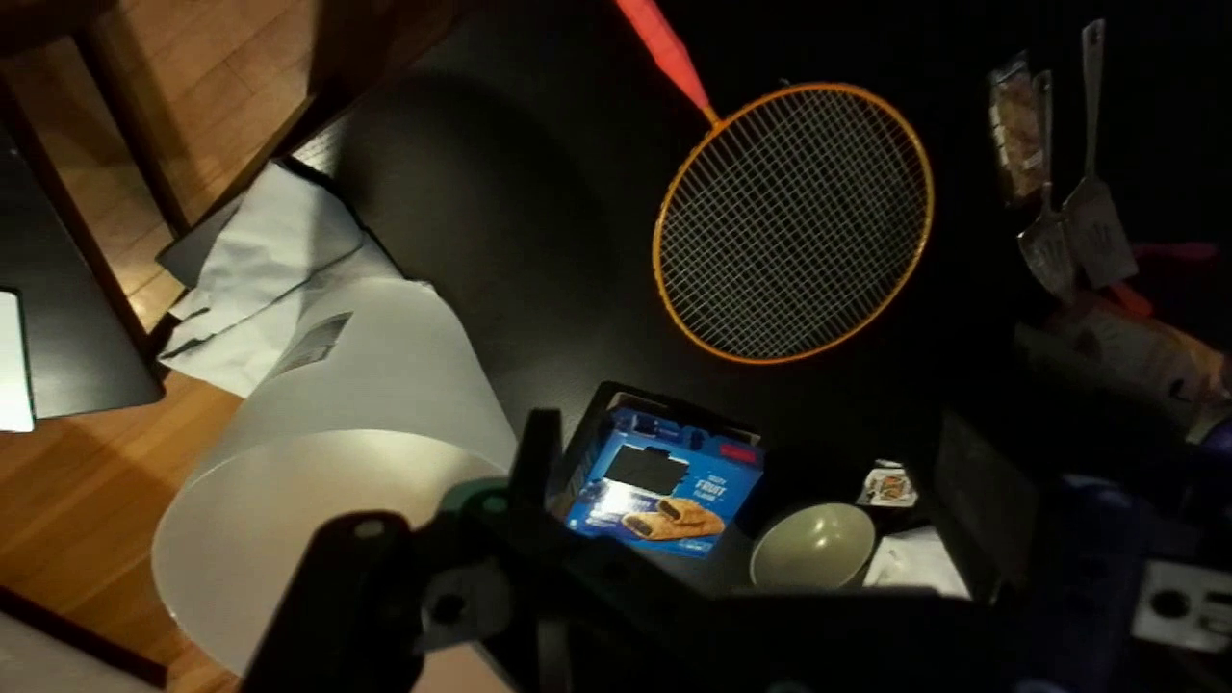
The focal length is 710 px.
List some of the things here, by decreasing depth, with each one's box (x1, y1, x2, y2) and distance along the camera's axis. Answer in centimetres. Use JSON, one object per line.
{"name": "small bowl", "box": [750, 503, 876, 589], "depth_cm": 94.1}
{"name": "white napkin", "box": [863, 526, 970, 600], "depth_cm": 93.6}
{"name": "small white packet", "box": [857, 460, 918, 507], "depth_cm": 92.9}
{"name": "blue snack box", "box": [562, 400, 763, 557], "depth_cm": 79.2}
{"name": "metal spatula", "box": [1018, 70, 1077, 302], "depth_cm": 78.3}
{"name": "metal spatula", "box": [1065, 19, 1138, 289], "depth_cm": 78.2}
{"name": "plastic food bag", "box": [1045, 294, 1230, 425], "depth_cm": 71.4}
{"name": "orange racket", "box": [616, 0, 935, 364], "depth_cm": 70.6}
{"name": "plastic food bag", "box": [988, 51, 1043, 206], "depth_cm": 69.9}
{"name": "white napkin", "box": [160, 164, 401, 398], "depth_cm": 60.1}
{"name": "white lampshade", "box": [152, 280, 516, 673], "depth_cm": 37.5}

